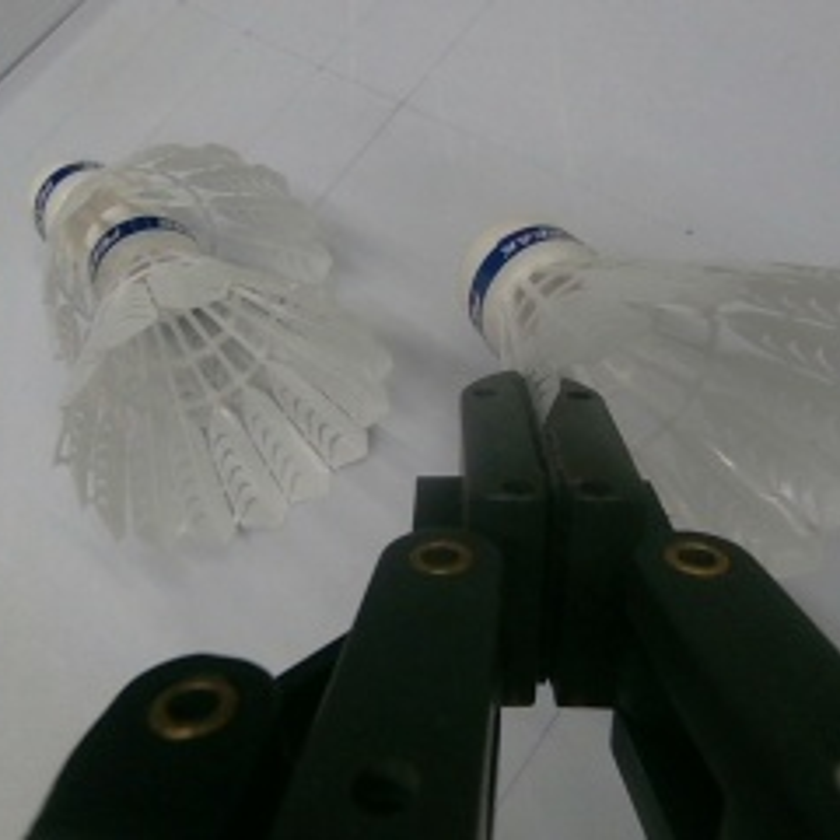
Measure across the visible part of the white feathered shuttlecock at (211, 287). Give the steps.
Real span ≈ 8.8 cm
Opposite edges: (197, 148), (236, 527)
Span in the image = √((236 − 197)² + (527 − 148)²) = 381 px
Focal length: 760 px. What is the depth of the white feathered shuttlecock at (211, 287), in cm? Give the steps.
Distance from the camera = focal length × real span ÷ span in the image = 760 × 8.8 ÷ 381 = 17.6 cm
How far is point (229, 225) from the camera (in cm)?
17.7
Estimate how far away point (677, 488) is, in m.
0.138
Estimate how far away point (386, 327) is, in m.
0.183
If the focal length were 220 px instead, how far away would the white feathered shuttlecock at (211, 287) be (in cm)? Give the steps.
Distance from the camera = focal length × real span ÷ span in the image = 220 × 8.8 ÷ 381 = 5.1 cm
